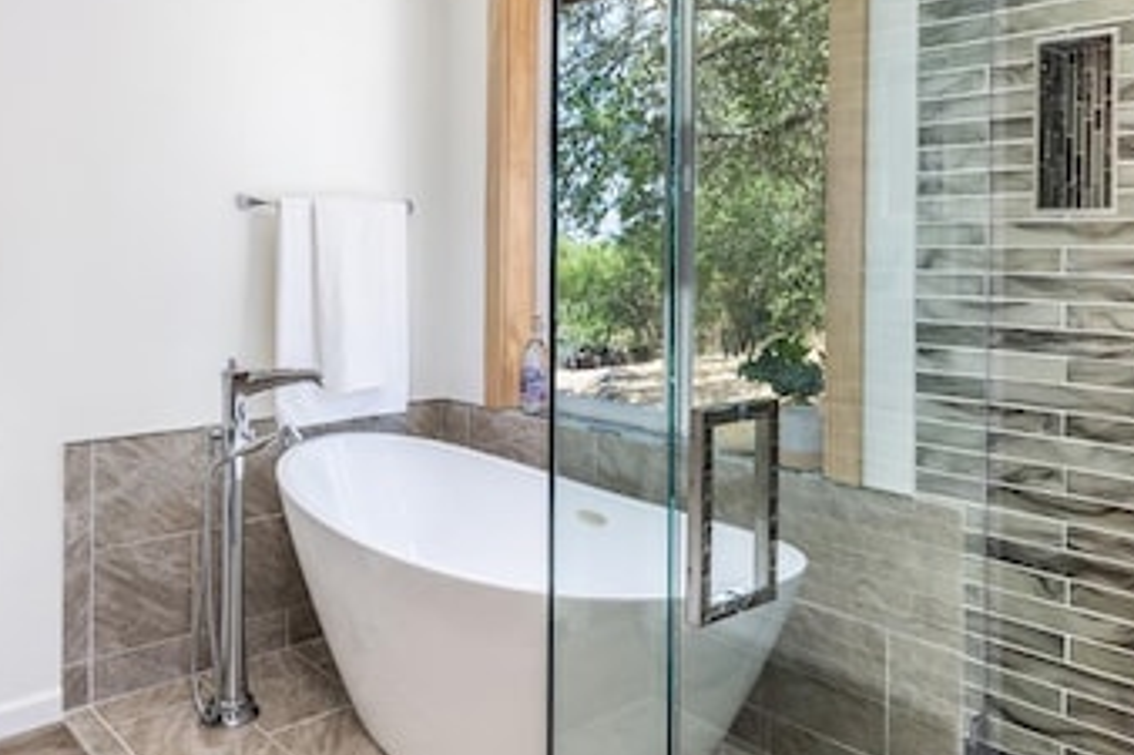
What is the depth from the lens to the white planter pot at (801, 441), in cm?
169.2
